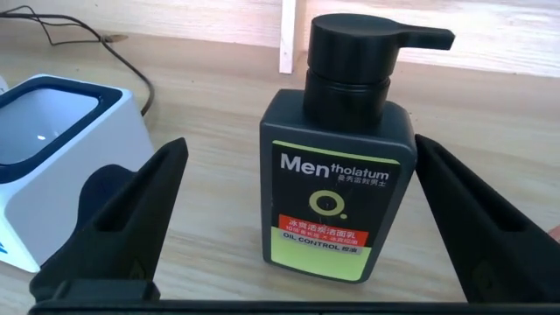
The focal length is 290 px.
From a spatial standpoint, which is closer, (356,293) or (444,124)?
(356,293)

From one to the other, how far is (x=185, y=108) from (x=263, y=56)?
0.166 metres

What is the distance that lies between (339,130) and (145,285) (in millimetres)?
83

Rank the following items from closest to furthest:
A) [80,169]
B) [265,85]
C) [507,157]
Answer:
[80,169] < [507,157] < [265,85]

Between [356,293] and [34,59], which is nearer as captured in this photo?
[356,293]

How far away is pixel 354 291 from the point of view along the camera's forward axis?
0.173 metres

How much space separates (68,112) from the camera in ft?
0.676

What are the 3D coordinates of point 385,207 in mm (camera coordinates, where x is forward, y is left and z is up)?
(122, -46, -21)

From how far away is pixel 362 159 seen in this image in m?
0.113

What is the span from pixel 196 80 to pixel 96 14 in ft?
0.958

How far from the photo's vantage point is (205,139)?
27.9 cm

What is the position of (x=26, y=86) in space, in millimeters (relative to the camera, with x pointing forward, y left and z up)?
(202, 179, 51)

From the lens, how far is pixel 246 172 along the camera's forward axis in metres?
0.246

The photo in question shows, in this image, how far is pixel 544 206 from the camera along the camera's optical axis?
227 mm

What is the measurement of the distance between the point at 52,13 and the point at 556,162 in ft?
2.523

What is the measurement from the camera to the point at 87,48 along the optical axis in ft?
1.481

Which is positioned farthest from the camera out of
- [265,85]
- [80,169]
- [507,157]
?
[265,85]

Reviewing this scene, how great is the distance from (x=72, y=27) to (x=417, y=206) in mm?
630

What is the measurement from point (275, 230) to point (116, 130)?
0.122 m

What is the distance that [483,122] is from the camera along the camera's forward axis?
31.1 cm

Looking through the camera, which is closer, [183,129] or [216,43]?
[183,129]

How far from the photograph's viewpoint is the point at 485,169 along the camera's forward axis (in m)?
0.257

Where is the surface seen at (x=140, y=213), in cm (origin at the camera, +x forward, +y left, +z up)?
(8.1, 3.9, -1.6)
